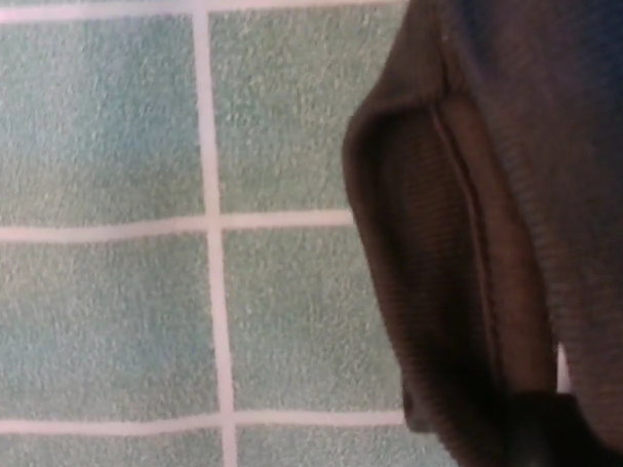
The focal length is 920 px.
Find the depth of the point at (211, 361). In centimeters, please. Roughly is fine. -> 18 cm.
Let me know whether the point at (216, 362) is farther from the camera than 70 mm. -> Yes.
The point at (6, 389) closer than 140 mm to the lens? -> No.
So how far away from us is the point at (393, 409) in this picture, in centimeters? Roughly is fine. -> 18 cm.
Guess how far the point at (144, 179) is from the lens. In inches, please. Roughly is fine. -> 7 in.
